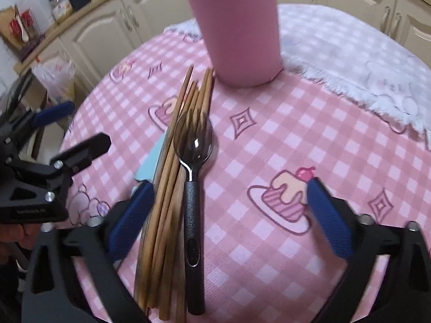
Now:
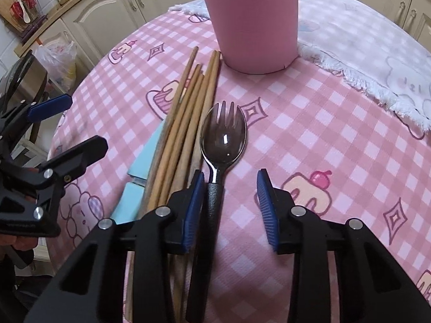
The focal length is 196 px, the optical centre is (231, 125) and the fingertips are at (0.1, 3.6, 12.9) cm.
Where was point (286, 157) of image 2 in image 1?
[273, 157]
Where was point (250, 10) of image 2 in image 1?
[235, 32]
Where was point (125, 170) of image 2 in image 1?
[131, 176]
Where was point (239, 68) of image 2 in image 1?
[230, 83]
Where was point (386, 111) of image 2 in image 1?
[366, 110]
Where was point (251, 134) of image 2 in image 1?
[242, 139]
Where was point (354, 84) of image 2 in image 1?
[334, 89]
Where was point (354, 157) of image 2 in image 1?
[335, 153]
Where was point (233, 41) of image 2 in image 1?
[223, 59]
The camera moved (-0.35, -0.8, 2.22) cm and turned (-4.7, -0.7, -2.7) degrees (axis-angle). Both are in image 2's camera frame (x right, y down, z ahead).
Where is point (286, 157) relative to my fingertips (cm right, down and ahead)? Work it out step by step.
Same point in image 1: (273, 157)
Lens distortion: small
Without the rotation = (273, 157) rotated by (4.7, 0.7, 2.7) degrees = (274, 143)
Disparity in y = 143 - 157 = -14 px
Pixels from centre = 143 - 125 = 18 px
Depth = (focal length * move down - pixels from centre * move ahead) / disparity = (196 * (-0.8) - 18 * 2.22) / (-14) = (-156.8 - 39.96) / (-14) = -196.76 / (-14) = 14.1 cm
Right of the camera ≈ 4.1 cm
Down from the camera ≈ 2.4 cm
From the fingertips = (right, down, depth) - fingertips = (4.1, 2.4, 14.1) - (0.1, 3.6, 12.9) = (4.0, -1.2, 1.2) cm
Is that point where the fingertips would close? maybe
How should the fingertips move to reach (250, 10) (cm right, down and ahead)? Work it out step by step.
Same point in image 1: (235, 32)
Lens distortion: too large to triangulate
Estimated depth ≈ 12.1 cm
Right of the camera ≈ 1.3 cm
Down from the camera ≈ -8.2 cm
From the fingertips = (right, down, depth) - fingertips = (1.3, -8.2, 12.1) - (0.1, 3.6, 12.9) = (1.2, -11.8, -0.8) cm
Is that point where the fingertips would close? no
